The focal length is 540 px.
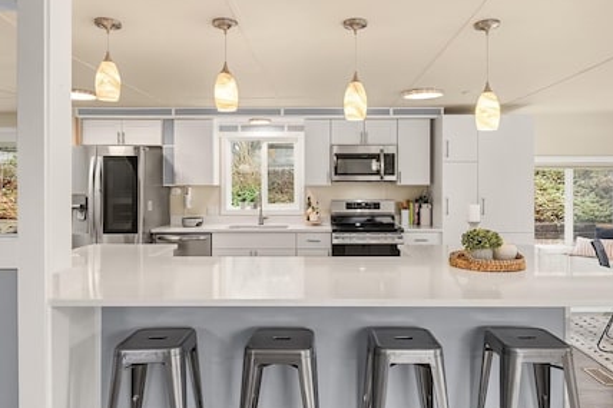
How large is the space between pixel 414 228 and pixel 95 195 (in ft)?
10.8

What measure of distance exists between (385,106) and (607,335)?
2993mm

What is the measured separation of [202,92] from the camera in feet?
16.4

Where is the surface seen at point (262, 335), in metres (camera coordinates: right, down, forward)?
(-0.19, 0.58, 2.35)

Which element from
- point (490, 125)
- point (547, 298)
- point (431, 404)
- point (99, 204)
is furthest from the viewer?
point (99, 204)

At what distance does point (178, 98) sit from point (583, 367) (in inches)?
163

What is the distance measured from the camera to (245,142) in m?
6.21

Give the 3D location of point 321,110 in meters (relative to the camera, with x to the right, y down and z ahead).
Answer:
(0.16, -0.98, 5.77)

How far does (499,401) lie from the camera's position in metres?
2.55

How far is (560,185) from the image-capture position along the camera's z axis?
641 cm

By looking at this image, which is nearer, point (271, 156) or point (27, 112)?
point (27, 112)

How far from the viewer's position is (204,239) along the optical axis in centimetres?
566

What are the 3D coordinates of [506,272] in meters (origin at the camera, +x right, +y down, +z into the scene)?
(0.99, 0.34, 2.65)

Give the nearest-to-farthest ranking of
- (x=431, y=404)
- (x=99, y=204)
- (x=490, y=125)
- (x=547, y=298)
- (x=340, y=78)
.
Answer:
(x=547, y=298) < (x=431, y=404) < (x=490, y=125) < (x=340, y=78) < (x=99, y=204)

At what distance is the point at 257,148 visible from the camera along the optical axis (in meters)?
6.22

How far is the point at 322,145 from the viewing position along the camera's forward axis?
5795 mm

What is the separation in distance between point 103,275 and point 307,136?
3.57 meters

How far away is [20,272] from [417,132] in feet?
14.6

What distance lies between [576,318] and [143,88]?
15.0ft

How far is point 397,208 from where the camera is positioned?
610cm

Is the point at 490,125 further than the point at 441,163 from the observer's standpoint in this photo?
No

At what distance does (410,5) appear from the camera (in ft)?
8.80

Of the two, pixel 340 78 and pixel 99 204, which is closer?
pixel 340 78
